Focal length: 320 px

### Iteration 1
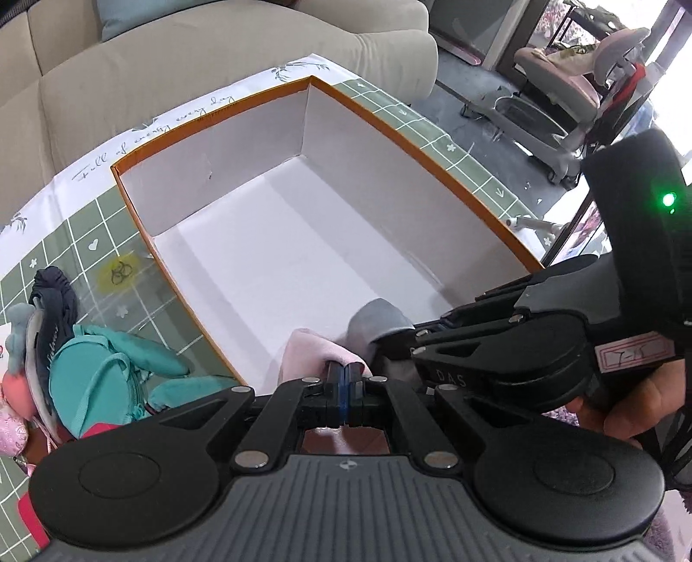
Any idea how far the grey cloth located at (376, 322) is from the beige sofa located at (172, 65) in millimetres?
607 millimeters
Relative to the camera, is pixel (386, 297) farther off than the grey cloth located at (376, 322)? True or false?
true
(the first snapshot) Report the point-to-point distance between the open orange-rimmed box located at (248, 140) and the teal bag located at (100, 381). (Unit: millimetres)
262 millimeters

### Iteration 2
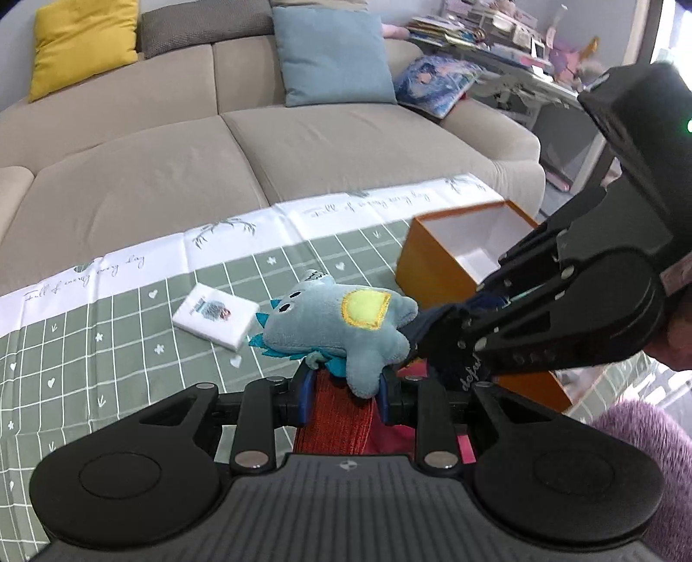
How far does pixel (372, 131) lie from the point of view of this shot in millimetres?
829 millimeters
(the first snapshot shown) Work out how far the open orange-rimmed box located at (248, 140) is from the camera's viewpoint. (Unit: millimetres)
288 millimeters
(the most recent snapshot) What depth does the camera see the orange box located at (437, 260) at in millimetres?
375 millimeters
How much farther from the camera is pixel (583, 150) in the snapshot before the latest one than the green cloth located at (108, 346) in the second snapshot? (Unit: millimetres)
688 millimeters
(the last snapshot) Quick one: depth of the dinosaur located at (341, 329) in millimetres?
127 millimeters
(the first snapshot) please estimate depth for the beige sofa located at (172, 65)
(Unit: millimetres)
432 millimeters
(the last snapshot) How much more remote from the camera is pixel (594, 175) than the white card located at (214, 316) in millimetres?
1276 millimeters
